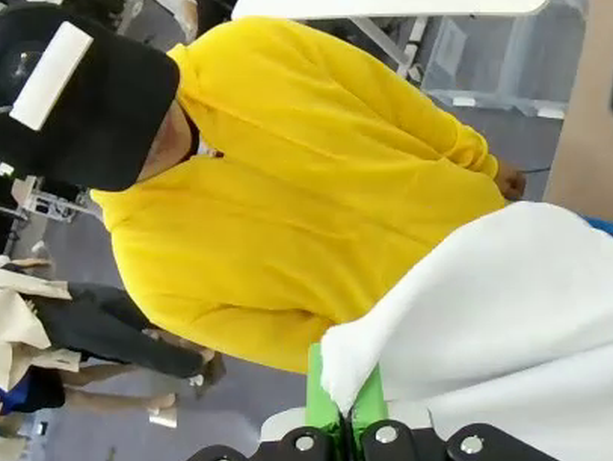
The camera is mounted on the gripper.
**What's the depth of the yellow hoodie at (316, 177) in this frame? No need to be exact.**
Around 64 cm.

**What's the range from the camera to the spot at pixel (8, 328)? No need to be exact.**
Around 192 cm.

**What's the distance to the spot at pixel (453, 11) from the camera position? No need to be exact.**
Around 112 cm.

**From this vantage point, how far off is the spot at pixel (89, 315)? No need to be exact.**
Around 222 cm.

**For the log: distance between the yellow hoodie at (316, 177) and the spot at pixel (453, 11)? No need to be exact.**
Around 71 cm.

